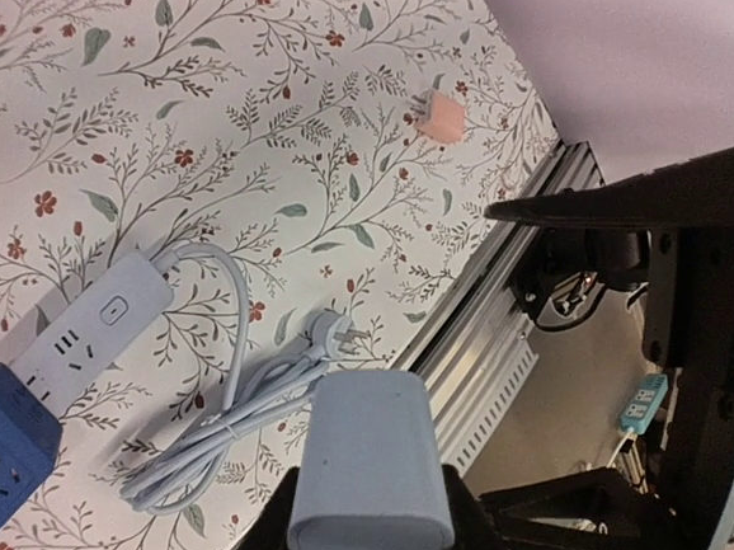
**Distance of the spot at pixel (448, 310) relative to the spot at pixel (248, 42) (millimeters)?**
Estimated: 311 millimeters.

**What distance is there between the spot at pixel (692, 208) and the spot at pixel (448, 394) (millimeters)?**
Approximately 365 millimeters.

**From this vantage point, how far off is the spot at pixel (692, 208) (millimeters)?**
85 millimeters or so.

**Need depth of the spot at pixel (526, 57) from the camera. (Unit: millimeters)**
It's about 548 millimeters away.

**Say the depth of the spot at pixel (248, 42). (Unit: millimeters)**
It's about 308 millimeters away.

